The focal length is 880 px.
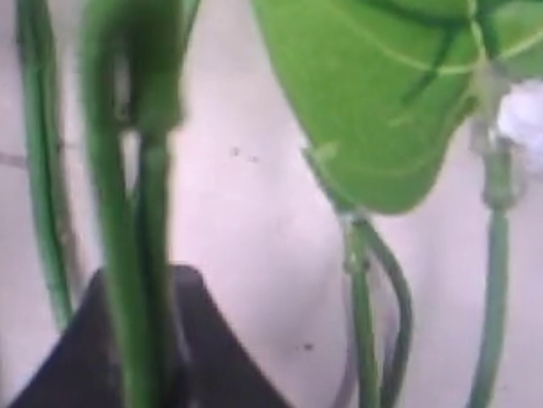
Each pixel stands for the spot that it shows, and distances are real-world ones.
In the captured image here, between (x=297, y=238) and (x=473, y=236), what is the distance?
3.4 cm

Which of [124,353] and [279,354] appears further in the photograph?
[279,354]

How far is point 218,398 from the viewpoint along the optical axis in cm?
8.6

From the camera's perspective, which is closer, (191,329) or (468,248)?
(191,329)

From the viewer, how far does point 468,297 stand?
0.175 meters

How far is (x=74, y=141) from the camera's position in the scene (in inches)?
5.76

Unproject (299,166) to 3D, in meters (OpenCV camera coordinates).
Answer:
(0.005, -0.007, 0.159)

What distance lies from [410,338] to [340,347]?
0.014m

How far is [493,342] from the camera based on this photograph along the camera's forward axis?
0.588 ft

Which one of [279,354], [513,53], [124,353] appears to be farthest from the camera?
[279,354]

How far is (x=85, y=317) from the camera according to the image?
3.94 inches

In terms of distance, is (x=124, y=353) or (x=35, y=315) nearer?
(x=124, y=353)

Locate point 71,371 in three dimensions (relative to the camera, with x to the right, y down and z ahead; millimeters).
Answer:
(-20, 16, 89)

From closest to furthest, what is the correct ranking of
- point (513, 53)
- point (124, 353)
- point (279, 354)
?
point (124, 353), point (513, 53), point (279, 354)

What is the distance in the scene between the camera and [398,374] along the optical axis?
0.575 feet

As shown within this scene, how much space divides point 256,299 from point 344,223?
21 mm

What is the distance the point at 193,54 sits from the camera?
149 millimetres

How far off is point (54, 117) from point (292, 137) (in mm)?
41

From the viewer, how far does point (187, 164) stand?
0.498 ft

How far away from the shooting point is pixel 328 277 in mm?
165

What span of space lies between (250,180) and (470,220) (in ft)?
0.143

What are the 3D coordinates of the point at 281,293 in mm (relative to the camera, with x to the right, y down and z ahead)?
(2, 16, 162)

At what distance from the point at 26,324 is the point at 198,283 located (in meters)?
0.052
